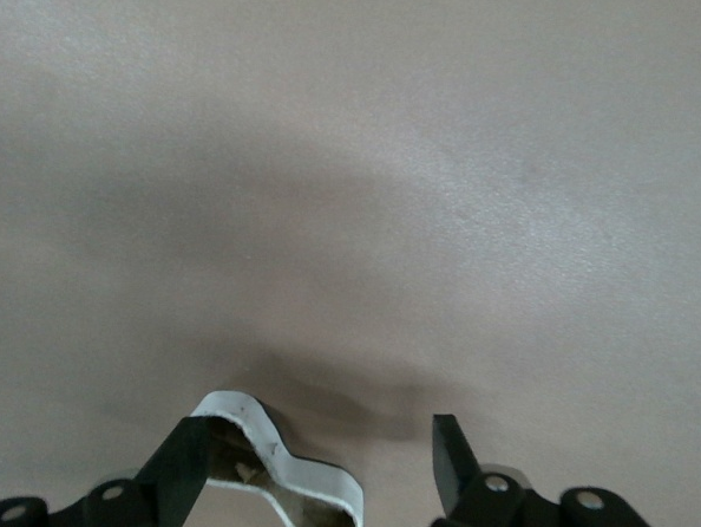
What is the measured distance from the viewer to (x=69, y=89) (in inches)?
5.84

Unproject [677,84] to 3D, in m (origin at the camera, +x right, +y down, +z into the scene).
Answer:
(0.105, -0.057, 0.145)

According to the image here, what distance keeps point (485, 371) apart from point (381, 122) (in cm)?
9.2

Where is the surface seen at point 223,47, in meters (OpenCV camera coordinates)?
(-0.041, -0.069, 0.146)

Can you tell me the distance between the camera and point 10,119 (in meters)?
0.150

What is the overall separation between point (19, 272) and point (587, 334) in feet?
0.651

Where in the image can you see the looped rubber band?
(283, 475)

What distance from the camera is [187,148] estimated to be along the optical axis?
0.494 feet

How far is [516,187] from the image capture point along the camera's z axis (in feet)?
0.495

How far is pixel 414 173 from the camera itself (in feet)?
0.495

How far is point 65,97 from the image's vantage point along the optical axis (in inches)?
5.85

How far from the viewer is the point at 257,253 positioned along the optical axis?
155 millimetres

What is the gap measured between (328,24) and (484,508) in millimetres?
142

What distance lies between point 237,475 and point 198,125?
11.7 centimetres

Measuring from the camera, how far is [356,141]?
0.491 feet
